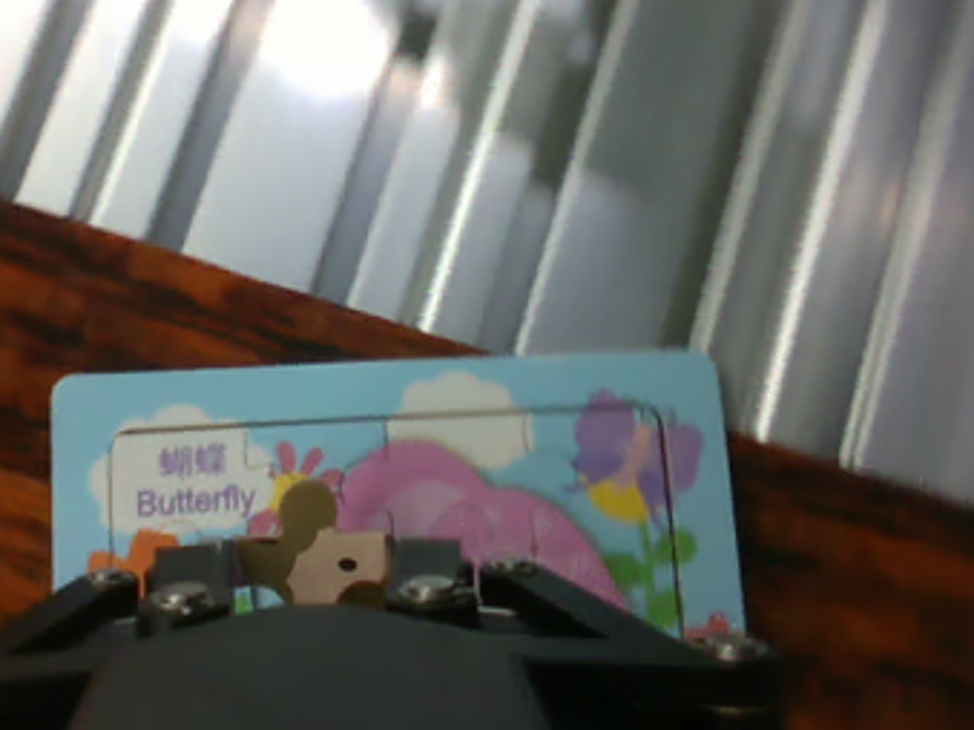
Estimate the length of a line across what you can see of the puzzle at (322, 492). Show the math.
True size ≈ 14.7 cm
Endpoints: (56, 492), (728, 492)
Size in pixels = 728 - 56 = 672 px
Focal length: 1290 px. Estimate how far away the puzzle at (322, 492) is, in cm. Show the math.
Depth = focal length * true size / size in pixels = 1290 * 14.7 / 672 = 28.2 cm
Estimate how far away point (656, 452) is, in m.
0.287
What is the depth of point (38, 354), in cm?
29.0
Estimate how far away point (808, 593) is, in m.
0.289
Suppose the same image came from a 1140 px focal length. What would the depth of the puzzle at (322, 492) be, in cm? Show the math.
Depth = focal length * true size / size in pixels = 1140 * 14.7 / 672 = 24.9 cm
